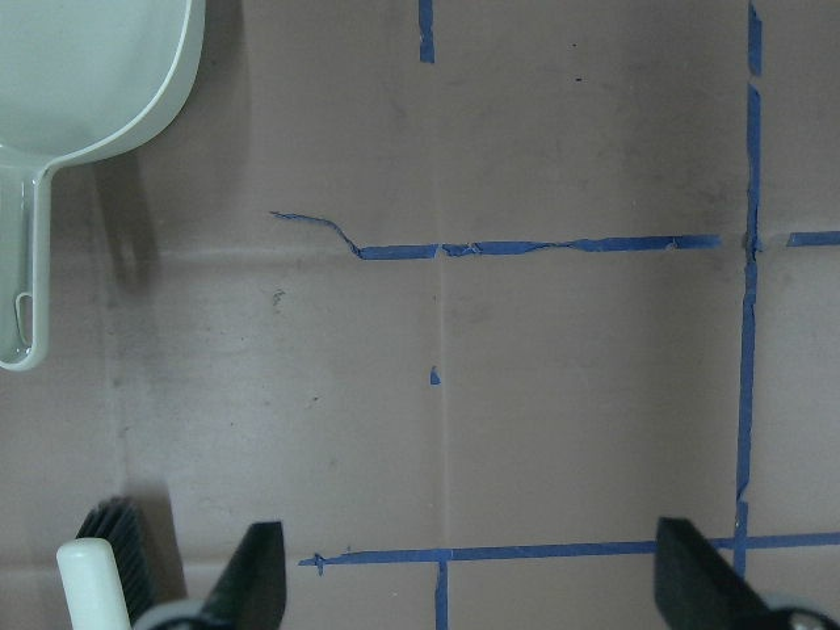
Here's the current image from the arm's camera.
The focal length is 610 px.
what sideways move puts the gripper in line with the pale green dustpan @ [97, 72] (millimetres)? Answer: 247 millimetres left
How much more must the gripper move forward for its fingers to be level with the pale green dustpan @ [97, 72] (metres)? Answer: 0.300 metres
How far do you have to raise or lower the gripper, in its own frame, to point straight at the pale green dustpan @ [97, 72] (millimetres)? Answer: 200 millimetres up
